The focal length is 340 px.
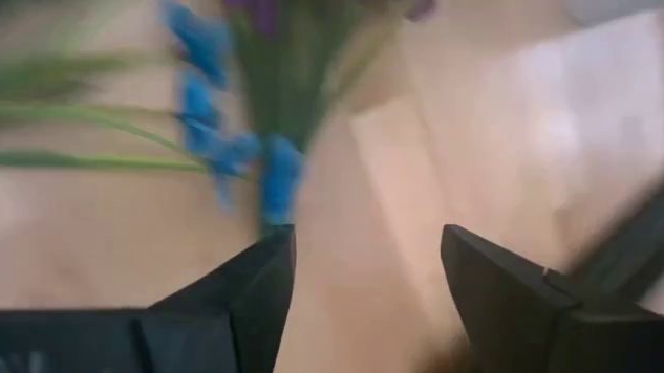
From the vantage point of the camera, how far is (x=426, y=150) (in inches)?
8.16

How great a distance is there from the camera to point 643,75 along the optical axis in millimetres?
310

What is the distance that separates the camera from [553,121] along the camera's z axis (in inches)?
10.21

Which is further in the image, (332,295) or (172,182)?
(332,295)

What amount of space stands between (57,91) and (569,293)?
17.3 cm

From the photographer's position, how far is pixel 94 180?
135mm

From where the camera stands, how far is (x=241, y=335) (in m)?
0.065

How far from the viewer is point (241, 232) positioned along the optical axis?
0.163m

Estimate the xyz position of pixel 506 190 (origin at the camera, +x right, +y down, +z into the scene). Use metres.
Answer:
(0.124, 0.003, 0.242)

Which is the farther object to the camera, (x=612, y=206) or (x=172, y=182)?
(x=612, y=206)

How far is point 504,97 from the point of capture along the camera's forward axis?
23.3 centimetres

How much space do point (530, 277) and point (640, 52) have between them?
0.357m

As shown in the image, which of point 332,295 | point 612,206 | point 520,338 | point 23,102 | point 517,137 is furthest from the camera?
point 612,206

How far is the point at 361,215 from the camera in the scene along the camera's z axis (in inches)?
7.53

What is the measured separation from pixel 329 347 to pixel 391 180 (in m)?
0.100

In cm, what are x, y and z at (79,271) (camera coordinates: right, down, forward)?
(-10.2, 3.4, 13.5)

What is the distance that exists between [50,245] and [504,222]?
259mm

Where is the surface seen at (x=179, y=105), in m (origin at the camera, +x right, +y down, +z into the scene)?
(-0.066, -0.035, 0.147)

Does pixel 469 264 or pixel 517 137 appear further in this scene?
pixel 517 137

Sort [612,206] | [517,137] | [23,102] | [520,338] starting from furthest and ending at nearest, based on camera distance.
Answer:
[612,206] → [517,137] → [23,102] → [520,338]

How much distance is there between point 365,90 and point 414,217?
81mm

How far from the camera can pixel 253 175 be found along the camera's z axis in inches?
6.42

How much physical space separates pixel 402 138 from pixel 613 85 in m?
0.228
